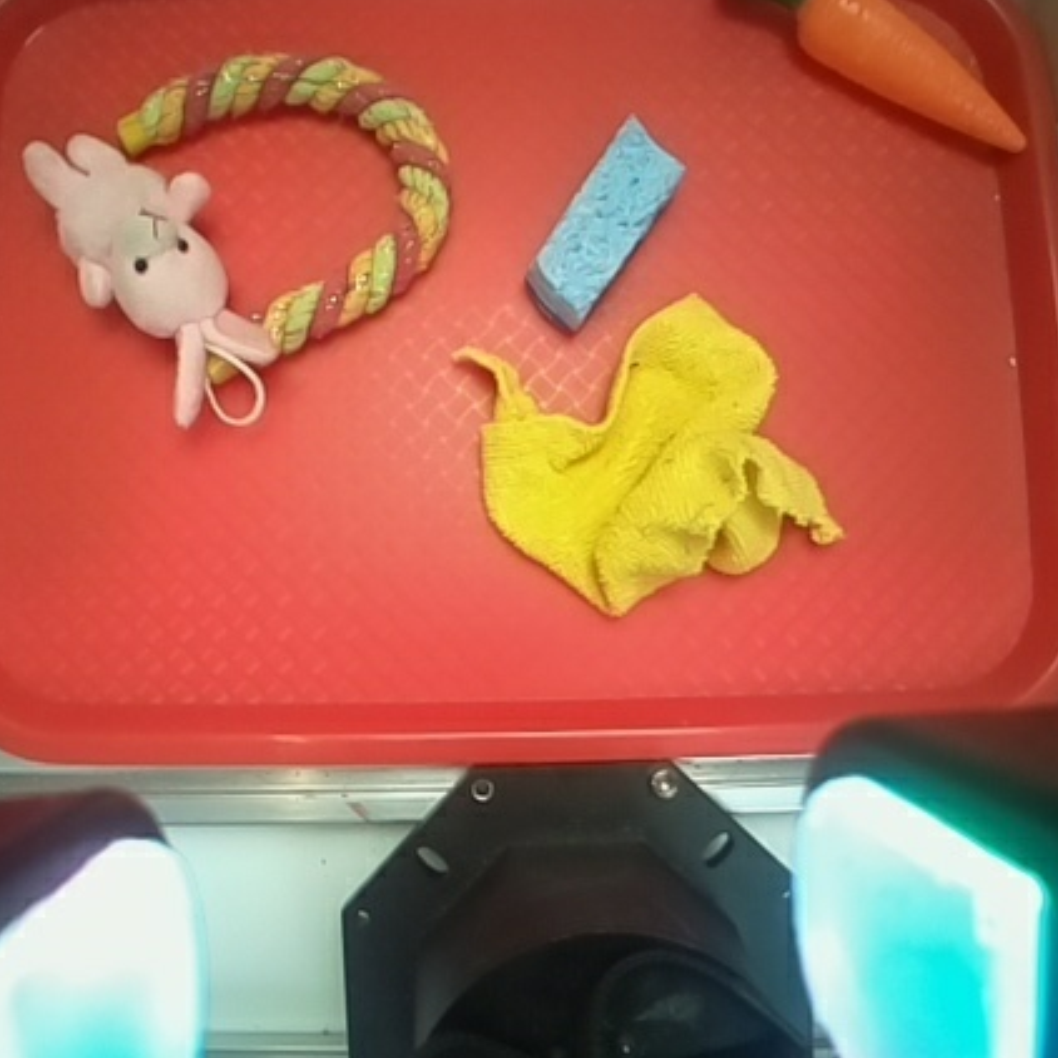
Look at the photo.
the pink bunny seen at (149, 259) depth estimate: 24.5 cm
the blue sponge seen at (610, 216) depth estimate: 27.0 cm
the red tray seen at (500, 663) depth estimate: 27.9 cm
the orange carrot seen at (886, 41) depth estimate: 27.9 cm
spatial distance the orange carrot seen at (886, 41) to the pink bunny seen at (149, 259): 26.1 cm
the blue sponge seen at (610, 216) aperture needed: 2.6 cm
